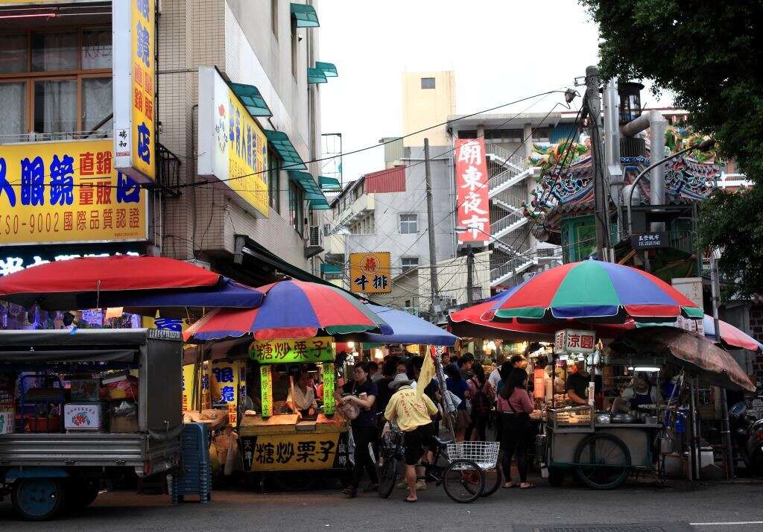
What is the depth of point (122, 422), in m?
11.15
